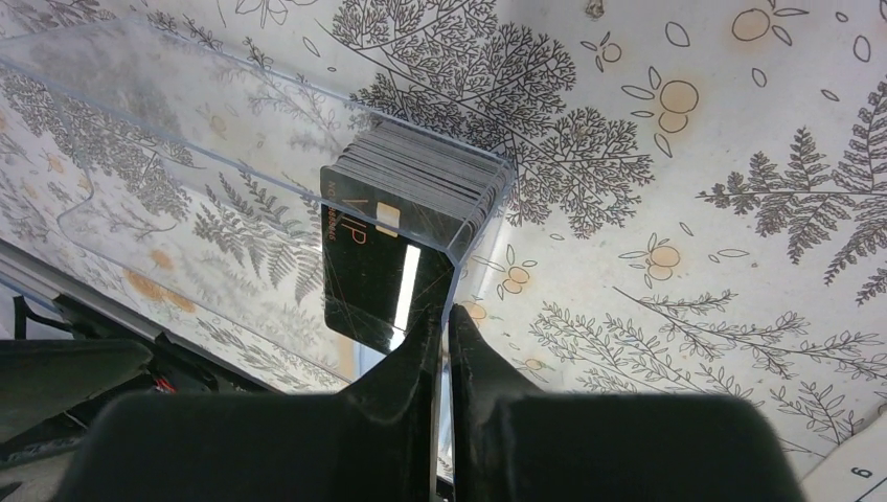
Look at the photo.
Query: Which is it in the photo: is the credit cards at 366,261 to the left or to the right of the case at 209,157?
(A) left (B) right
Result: B
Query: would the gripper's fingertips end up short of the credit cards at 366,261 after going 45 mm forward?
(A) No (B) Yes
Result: A
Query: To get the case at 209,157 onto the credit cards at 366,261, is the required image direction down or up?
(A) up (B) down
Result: B
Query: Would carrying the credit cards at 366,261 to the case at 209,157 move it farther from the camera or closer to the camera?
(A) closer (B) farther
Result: B
